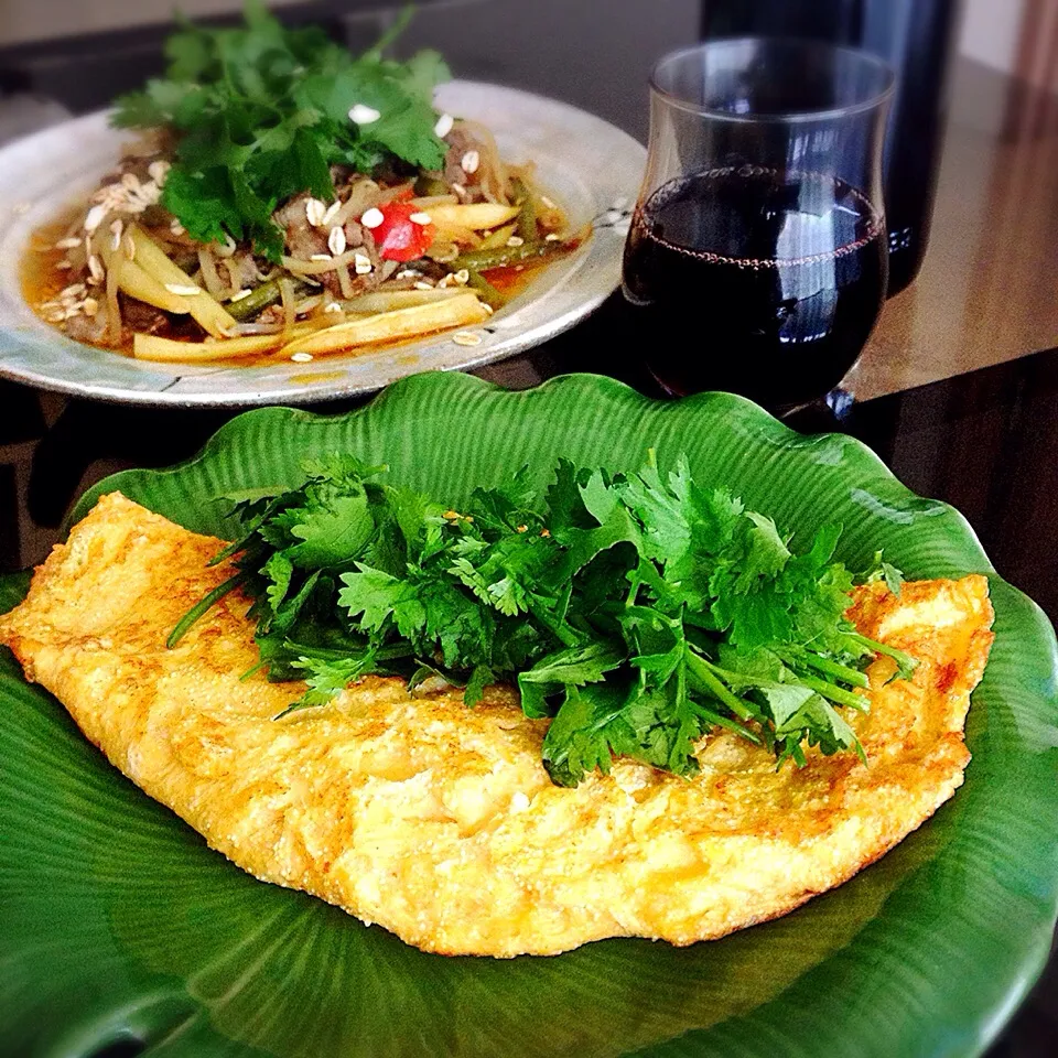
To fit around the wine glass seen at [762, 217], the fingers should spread 3 inches.
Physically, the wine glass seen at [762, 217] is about 4 inches in length.
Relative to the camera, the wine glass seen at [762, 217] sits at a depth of 19 inches.
